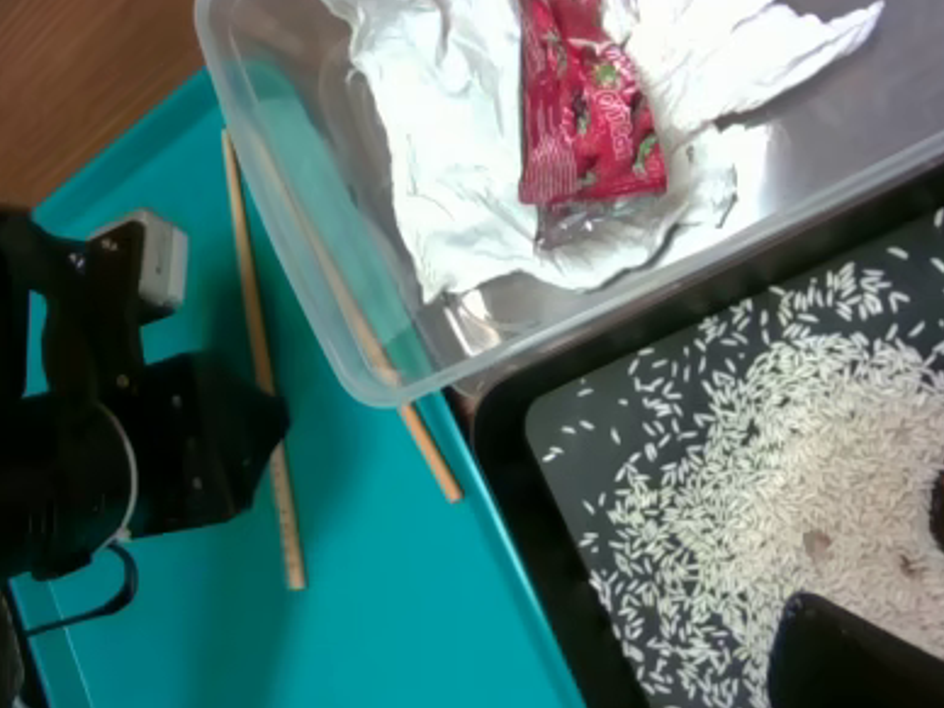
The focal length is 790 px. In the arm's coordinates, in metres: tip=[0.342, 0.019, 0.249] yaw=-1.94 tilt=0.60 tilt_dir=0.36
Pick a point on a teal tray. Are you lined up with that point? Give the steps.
Teal tray: at (378, 677)
Going straight down, the gripper lands at: (648, 436)
Offset right in the image ~ -0.122 m
Offset up in the image ~ -0.122 m
Image right, in the arm's axes = (cos(yaw), sin(yaw)) = (cos(-1.94), sin(-1.94)) = (-0.361, -0.933)
Image up, in the arm's axes = (-sin(yaw), cos(yaw)) = (0.933, -0.361)
Move = offset right * image right + offset up * image up = -0.122 * (-0.361, -0.933) + (-0.122) * (0.933, -0.361) = (-0.070, 0.158) m
Goal = tip + move = (0.342, 0.019) + (-0.070, 0.158) = (0.272, 0.177) m
Length of the move = sqrt((-0.070)**2 + 0.158**2) = 0.173 m
Lined up (within 0.02 m)? 0.173 >= 0.02, so no
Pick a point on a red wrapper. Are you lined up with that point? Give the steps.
Red wrapper: at (587, 120)
Going straight down, the gripper lands at: (648, 436)
Offset right in the image ~ -0.016 m
Offset up in the image ~ 0.120 m
Image right, in the arm's axes = (cos(yaw), sin(yaw)) = (cos(-1.94), sin(-1.94)) = (-0.361, -0.933)
Image up, in the arm's axes = (-sin(yaw), cos(yaw)) = (0.933, -0.361)
Move = offset right * image right + offset up * image up = -0.016 * (-0.361, -0.933) + 0.120 * (0.933, -0.361) = (0.118, -0.028) m
Goal = tip + move = (0.342, 0.019) + (0.118, -0.028) = (0.460, -0.009) m
Length of the move = sqrt(0.118**2 + (-0.028)**2) = 0.121 m
Lined up (within 0.02 m)? 0.121 >= 0.02, so no
